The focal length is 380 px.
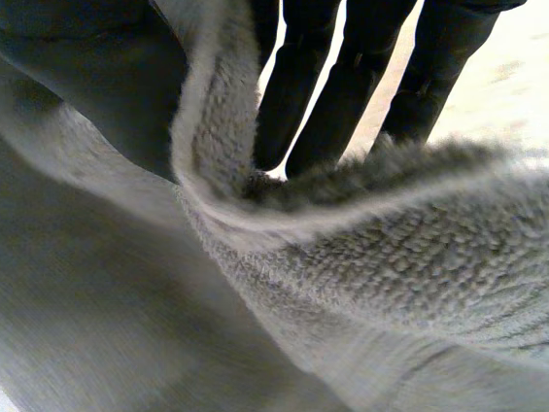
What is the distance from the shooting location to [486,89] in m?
0.543

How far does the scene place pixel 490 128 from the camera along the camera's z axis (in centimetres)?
54.0

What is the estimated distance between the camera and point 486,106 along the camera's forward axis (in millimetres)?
543

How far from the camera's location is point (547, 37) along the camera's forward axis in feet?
1.683

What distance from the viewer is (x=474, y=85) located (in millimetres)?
551

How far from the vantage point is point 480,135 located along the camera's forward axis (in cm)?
54.6

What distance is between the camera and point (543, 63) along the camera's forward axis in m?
0.514

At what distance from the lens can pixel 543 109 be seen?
513mm
